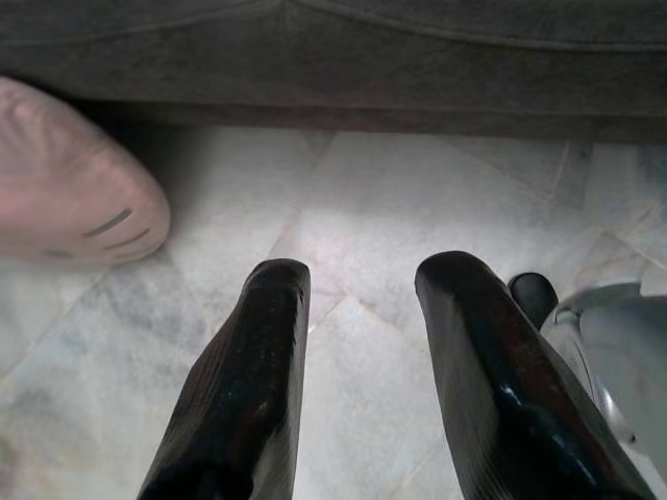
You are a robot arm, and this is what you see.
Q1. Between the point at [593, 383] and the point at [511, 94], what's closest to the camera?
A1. the point at [593, 383]

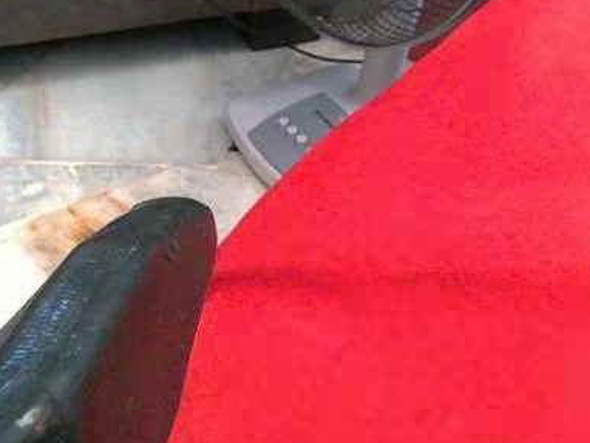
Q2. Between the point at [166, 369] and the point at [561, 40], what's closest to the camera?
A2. the point at [166, 369]

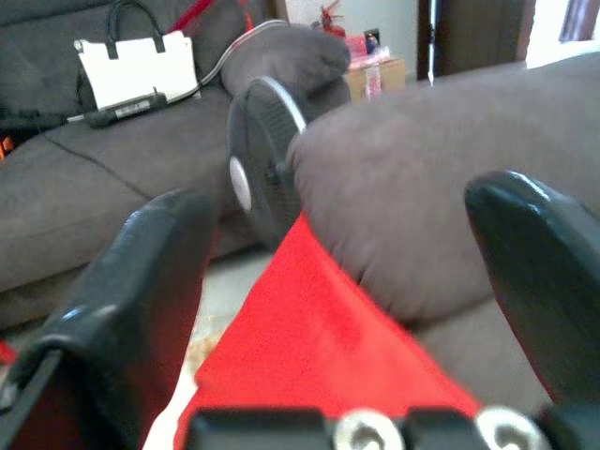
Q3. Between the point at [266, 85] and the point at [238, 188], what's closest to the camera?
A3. the point at [266, 85]

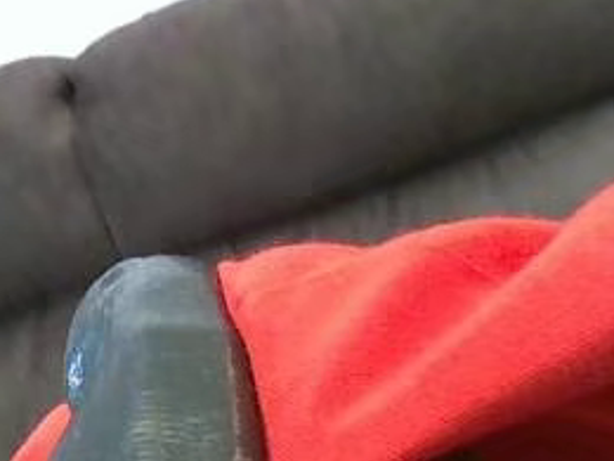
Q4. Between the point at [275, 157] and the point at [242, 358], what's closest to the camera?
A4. the point at [242, 358]

